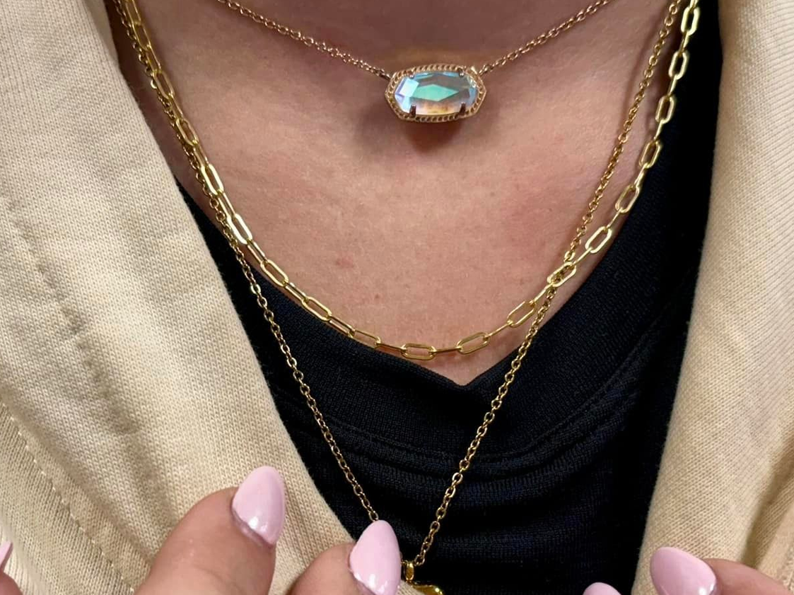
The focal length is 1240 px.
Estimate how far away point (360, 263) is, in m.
0.204
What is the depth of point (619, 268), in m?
0.204
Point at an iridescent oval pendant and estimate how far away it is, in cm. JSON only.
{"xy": [435, 93], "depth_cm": 20.3}
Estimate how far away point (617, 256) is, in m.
0.205
